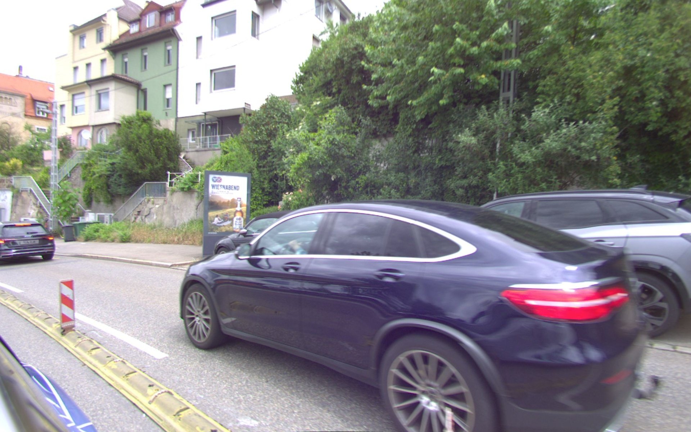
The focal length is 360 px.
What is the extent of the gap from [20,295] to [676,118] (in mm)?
12586

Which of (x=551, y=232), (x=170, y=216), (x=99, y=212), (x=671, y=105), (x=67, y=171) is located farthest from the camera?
(x=67, y=171)

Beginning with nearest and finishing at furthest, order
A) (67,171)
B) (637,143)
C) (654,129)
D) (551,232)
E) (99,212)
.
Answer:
1. (551,232)
2. (637,143)
3. (654,129)
4. (99,212)
5. (67,171)

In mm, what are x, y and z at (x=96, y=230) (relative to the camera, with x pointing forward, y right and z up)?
(20186, -13682, -886)

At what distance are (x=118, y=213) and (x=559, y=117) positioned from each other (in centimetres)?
2577

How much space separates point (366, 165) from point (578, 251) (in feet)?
27.7

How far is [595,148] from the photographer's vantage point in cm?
654

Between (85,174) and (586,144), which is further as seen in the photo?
(85,174)

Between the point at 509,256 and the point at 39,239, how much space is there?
1429 cm

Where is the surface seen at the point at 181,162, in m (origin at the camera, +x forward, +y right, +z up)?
(24.77, -10.94, 3.51)

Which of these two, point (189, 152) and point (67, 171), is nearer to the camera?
point (189, 152)

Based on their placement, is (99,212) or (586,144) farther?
(99,212)

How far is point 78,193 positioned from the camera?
24.0 metres

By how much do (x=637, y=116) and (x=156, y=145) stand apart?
22.3m

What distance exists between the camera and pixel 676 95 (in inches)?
236

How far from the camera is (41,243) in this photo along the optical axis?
11.8m

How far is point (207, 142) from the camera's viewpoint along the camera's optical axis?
24605mm

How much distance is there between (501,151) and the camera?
8216 millimetres

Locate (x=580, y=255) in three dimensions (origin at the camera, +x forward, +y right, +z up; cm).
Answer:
(180, 120, -20)

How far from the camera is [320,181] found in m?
10.0

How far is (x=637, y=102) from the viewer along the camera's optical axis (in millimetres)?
6240

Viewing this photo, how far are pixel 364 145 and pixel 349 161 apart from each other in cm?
83

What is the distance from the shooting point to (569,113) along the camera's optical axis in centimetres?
665
